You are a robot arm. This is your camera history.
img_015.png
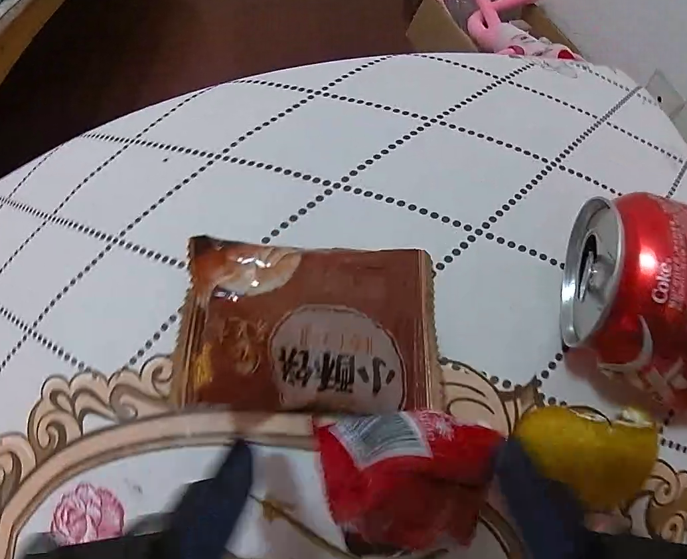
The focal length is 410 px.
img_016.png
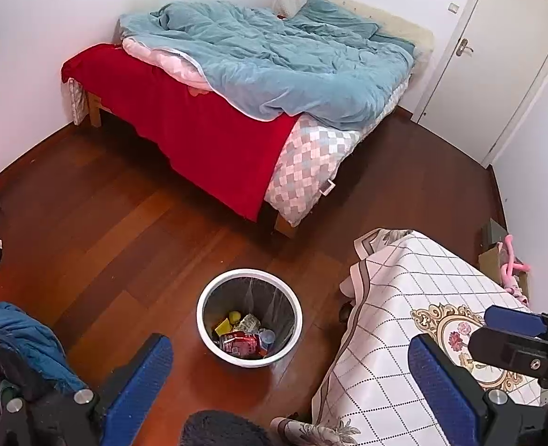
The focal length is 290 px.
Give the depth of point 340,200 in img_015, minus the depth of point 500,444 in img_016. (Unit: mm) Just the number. 128
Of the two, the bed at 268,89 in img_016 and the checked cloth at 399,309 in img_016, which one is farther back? bed
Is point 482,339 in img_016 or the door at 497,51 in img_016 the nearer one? point 482,339 in img_016
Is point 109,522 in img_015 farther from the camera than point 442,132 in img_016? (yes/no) No
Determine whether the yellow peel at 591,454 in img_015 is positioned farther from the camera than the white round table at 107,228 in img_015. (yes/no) No
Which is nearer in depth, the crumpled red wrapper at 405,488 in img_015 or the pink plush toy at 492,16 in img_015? crumpled red wrapper
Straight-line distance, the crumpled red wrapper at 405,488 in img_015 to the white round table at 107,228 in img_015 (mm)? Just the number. 172
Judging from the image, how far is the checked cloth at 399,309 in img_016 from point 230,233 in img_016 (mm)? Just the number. 731
